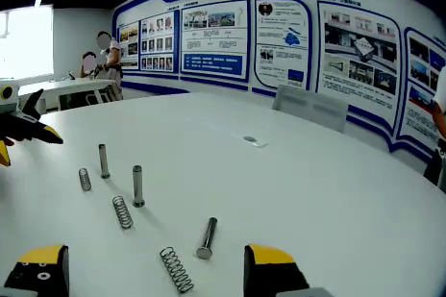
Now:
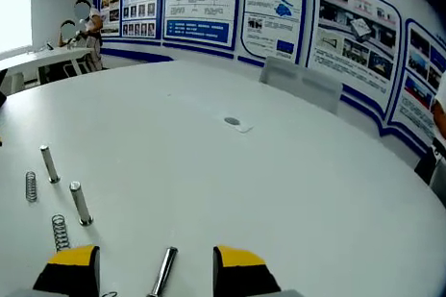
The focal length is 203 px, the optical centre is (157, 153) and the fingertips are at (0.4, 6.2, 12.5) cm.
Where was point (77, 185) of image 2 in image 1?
[140, 168]
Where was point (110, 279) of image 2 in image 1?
[165, 240]
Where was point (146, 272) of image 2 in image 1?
[195, 233]
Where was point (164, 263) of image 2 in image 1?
[208, 227]
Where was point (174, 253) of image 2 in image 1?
[214, 221]
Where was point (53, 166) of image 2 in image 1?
[106, 163]
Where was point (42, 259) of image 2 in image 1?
[106, 232]
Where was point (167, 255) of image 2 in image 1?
[210, 222]
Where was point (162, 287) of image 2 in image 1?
[209, 243]
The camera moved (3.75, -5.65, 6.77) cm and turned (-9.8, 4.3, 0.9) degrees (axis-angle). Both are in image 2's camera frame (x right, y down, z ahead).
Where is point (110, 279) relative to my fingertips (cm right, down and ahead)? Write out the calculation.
Same point in image 1: (165, 240)
Lens distortion: too large to triangulate
Depth ≈ 16.1 cm
Right of the camera ≈ -4.4 cm
Down from the camera ≈ 11.9 cm
Offset = (right, down, depth) - fingertips = (-4.4, 11.9, 16.1) - (0.4, 6.2, 12.5) = (-4.8, 5.7, 3.6) cm
Between the fingers? no
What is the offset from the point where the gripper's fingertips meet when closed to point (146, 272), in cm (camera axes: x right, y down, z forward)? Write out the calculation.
Same point in image 1: (195, 233)
Lens distortion: too large to triangulate
Depth ≈ 17.0 cm
Right of the camera ≈ -1.0 cm
Down from the camera ≈ 11.4 cm
Offset = (right, down, depth) - fingertips = (-1.0, 11.4, 17.0) - (0.4, 6.2, 12.5) = (-1.4, 5.2, 4.5) cm
Between the fingers? no
